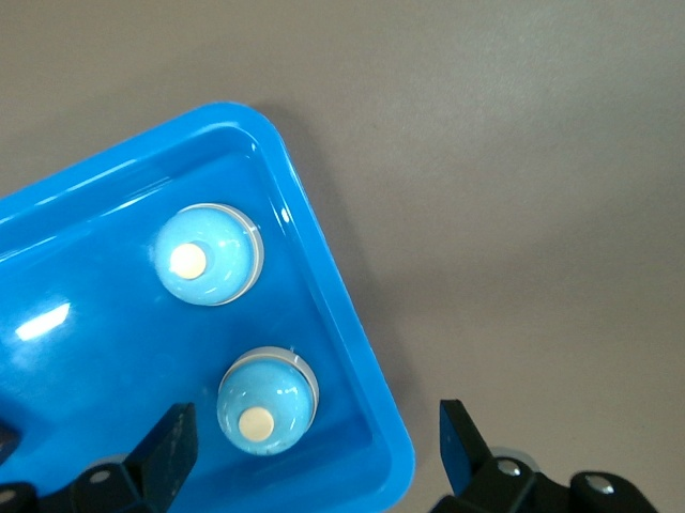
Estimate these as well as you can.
The gap from the gripper tips to the blue tray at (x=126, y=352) is around 181 mm.
